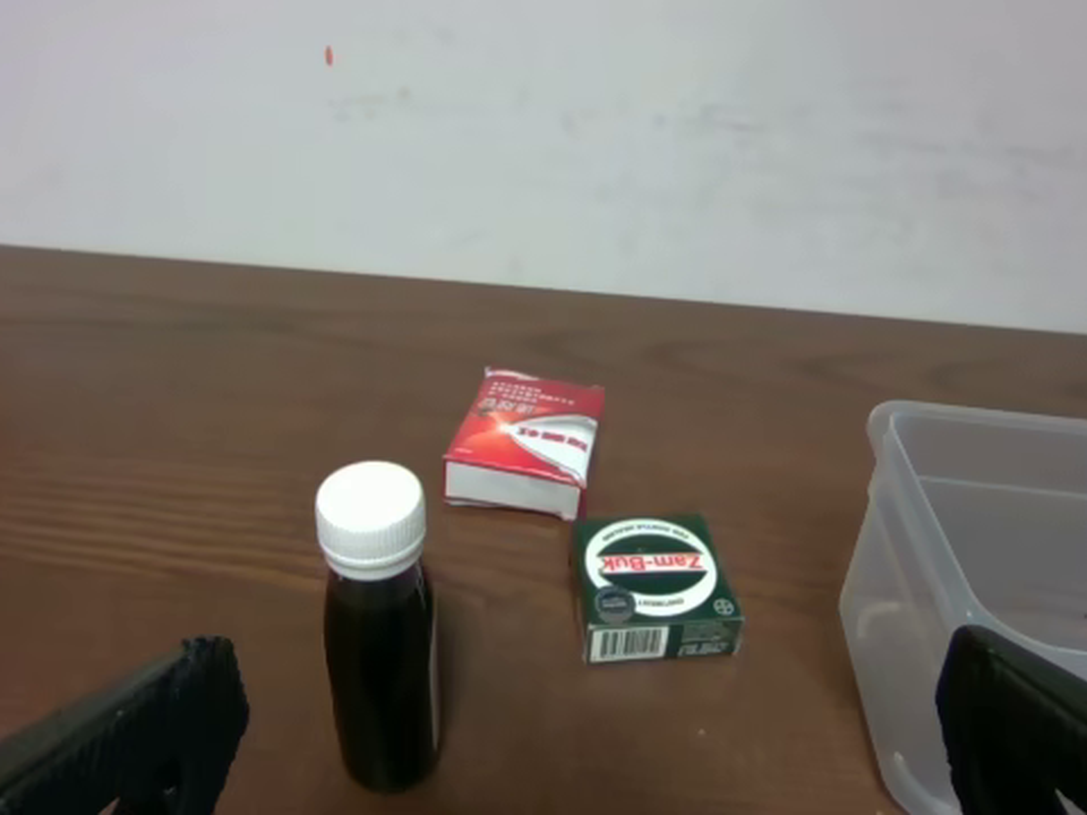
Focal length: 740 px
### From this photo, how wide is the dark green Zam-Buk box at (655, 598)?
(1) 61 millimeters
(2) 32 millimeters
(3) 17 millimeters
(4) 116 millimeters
1

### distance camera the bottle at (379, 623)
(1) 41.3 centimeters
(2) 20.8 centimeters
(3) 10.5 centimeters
2

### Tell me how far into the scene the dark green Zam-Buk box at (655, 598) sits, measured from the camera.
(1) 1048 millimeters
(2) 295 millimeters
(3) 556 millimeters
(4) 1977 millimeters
2

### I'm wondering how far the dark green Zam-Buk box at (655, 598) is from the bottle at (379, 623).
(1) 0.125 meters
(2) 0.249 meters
1

